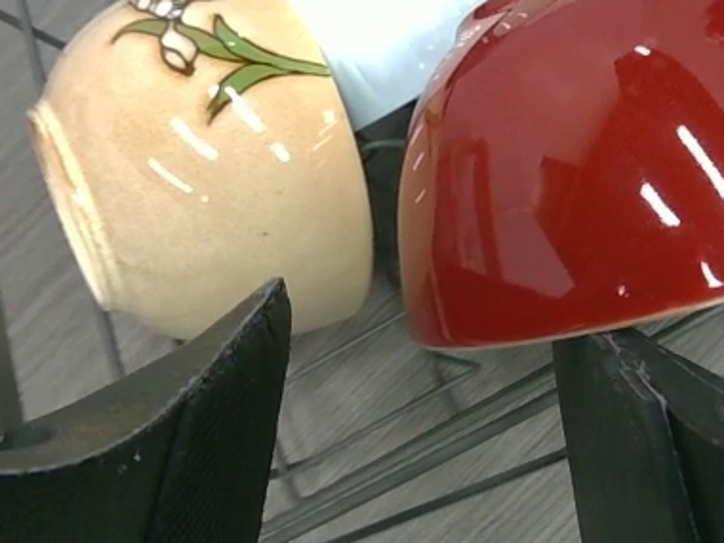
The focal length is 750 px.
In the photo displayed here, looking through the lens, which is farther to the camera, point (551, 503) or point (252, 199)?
point (551, 503)

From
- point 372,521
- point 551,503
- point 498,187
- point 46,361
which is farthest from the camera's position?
point 46,361

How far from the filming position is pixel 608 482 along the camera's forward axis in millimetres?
107

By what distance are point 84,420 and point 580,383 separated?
0.255ft

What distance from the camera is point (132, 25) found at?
0.194 meters

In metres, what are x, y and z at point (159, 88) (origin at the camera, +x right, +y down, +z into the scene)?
(-0.049, -0.045, 0.185)

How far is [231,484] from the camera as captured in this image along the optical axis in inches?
4.25

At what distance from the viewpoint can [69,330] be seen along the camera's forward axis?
0.344 m

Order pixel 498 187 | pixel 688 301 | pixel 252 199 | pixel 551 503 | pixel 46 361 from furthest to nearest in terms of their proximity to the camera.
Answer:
pixel 46 361 → pixel 551 503 → pixel 252 199 → pixel 498 187 → pixel 688 301

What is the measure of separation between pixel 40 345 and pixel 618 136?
29.8cm

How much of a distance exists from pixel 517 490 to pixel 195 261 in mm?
131

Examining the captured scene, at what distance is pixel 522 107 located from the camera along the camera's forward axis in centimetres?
13.2

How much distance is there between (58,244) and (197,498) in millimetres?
296

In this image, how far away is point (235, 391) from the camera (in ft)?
0.357

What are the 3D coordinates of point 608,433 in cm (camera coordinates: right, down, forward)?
(3.6, 2.4, 10.8)

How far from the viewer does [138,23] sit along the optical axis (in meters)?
0.194

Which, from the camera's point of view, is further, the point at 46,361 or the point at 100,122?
the point at 46,361

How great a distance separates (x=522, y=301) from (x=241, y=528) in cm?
5.6

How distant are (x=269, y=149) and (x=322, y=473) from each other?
5.47 inches

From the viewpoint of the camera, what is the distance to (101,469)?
0.068 metres

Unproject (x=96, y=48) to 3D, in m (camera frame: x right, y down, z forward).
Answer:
(-0.068, -0.057, 0.196)

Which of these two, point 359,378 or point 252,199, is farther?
point 359,378

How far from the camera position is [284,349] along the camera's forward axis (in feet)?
0.487
